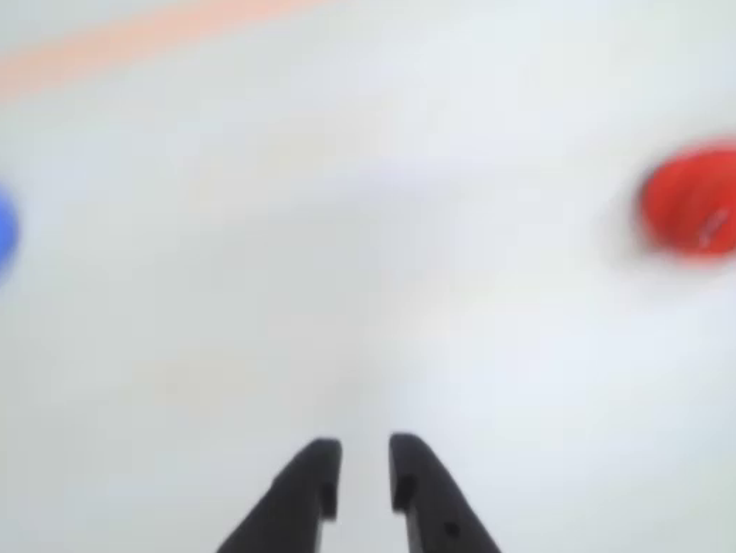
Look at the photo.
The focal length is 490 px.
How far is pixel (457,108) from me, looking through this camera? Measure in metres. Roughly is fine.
Pixel (457,108) is at a depth of 0.29 m.
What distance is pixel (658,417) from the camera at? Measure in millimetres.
From the viewpoint of this photo, pixel (658,417) is 244 mm away.
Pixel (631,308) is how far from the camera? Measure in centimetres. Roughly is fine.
Along the camera's viewing axis, pixel (631,308) is 27 cm out.
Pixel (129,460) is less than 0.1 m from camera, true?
No.
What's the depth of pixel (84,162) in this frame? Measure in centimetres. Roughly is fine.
Measured from the camera, pixel (84,162) is 28 cm away.
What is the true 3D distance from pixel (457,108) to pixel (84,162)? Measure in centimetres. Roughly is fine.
The Euclidean distance from pixel (457,108) to pixel (84,162) measures 22 cm.
